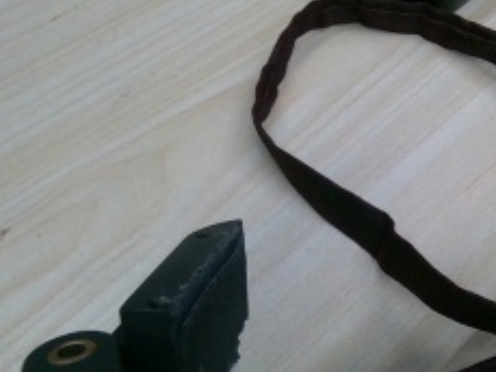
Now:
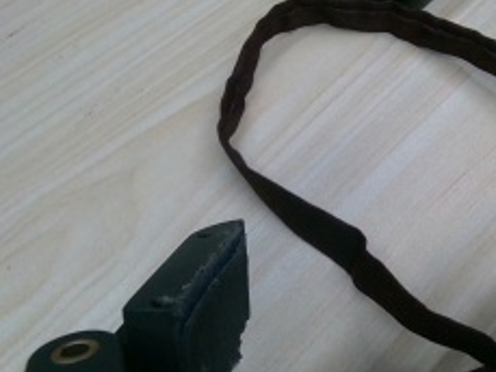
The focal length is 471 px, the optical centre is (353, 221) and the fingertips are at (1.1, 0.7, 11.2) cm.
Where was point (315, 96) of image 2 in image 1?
[345, 89]
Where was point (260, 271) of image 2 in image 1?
[286, 251]
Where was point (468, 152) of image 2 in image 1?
[494, 149]
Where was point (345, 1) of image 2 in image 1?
[379, 1]
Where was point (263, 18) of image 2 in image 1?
[299, 13]
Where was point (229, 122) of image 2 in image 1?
[263, 106]
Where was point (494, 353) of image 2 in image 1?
out of view
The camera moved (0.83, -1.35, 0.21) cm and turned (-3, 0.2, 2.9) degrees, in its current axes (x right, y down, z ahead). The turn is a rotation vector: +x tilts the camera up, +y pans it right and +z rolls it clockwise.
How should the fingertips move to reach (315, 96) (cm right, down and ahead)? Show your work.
In image 1: (345, 89)
Lens distortion: small
Corrected for the turn = (345, 89) rotated by (3, -0.2, -2.9) degrees = (336, 63)
Parallax in y = 63 - 96 = -33 px
Pixels from centre = 63 - 221 = -158 px
Depth = (focal length * move down - pixels from centre * move ahead) / parallax = (471 * (-1.35) - (-158) * 0.21) / (-33) = (-635.85 - (-33.18)) / (-33) = -602.67 / (-33) = 18.3 cm
Right of the camera = (x - centre x) * depth / focal length = (315 - 353) * 18.3 / 471 = -1.5 cm
Down from the camera = (y - centre y) * depth / focal length = (96 - 221) * 18.3 / 471 = -4.9 cm
Offset = (right, down, depth) - fingertips = (-1.5, -4.9, 18.3) - (1.1, 0.7, 11.2) = (-2.6, -5.6, 7.1) cm
Between the fingers? no
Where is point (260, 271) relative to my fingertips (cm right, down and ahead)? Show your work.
In image 1: (286, 251)
Lens distortion: small
Corrected for the turn = (286, 251) rotated by (3, -0.2, -2.9) degrees = (285, 230)
Parallax in y = 230 - 271 = -41 px
Pixels from centre = 230 - 221 = 9 px
Depth = (focal length * move down - pixels from centre * move ahead) / parallax = (471 * (-1.35) - 9 * 0.21) / (-41) = (-635.85 - 1.89) / (-41) = -637.74 / (-41) = 15.6 cm
Right of the camera = (x - centre x) * depth / focal length = (260 - 353) * 15.6 / 471 = -3.1 cm
Down from the camera = (y - centre y) * depth / focal length = (271 - 221) * 15.6 / 471 = 1.7 cm
Offset = (right, down, depth) - fingertips = (-3.1, 1.7, 15.6) - (1.1, 0.7, 11.2) = (-4.2, 1.0, 4.4) cm
Between the fingers? no
